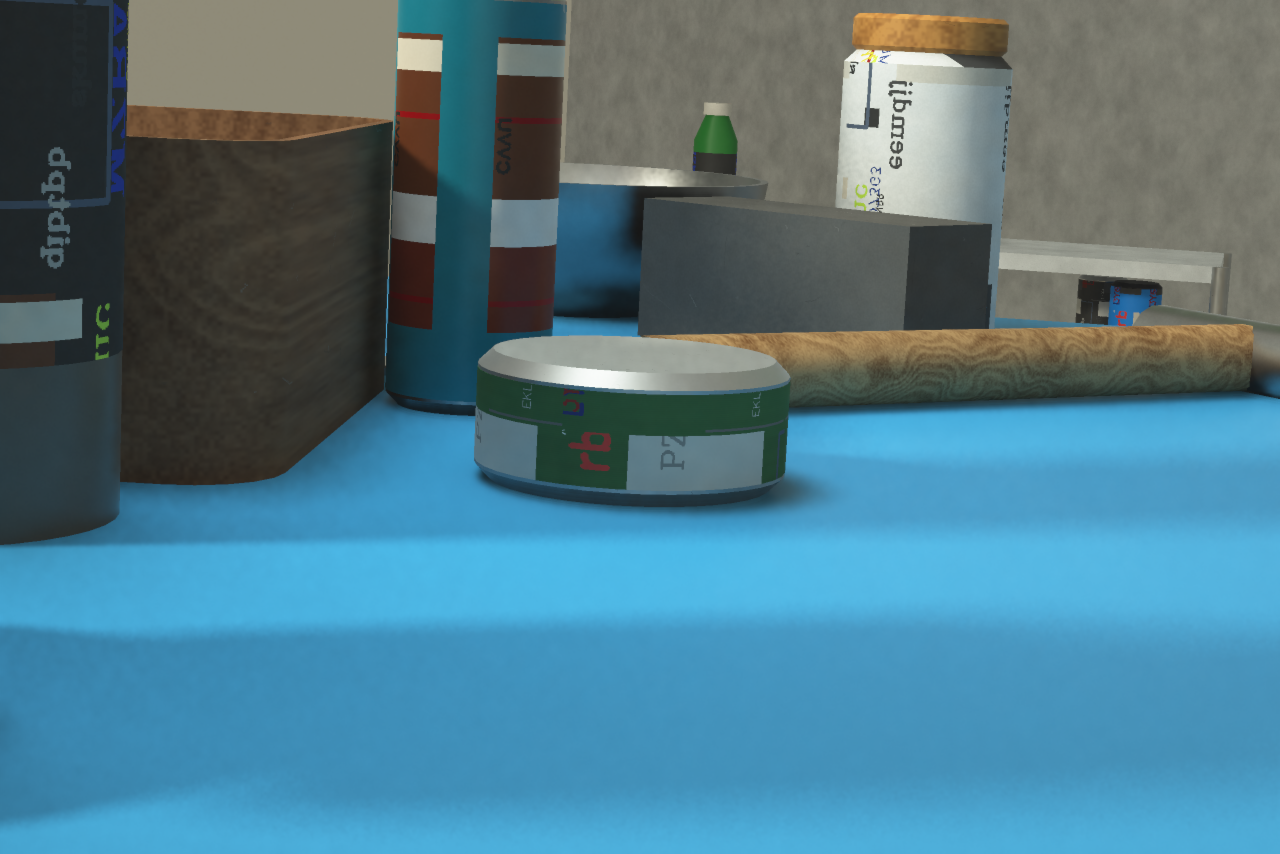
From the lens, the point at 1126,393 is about eight hundred ninety-six millimetres away.
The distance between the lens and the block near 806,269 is nine hundred fifty-two millimetres.
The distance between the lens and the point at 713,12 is five thousand four hundred seventy-seven millimetres.
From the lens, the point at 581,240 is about one thousand twenty-four millimetres away.
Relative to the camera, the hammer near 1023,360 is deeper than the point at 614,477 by two hundred twenty-three millimetres.
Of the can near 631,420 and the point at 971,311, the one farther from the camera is the point at 971,311.
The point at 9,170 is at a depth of five hundred forty-seven millimetres.
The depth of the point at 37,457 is five hundred sixty-two millimetres.
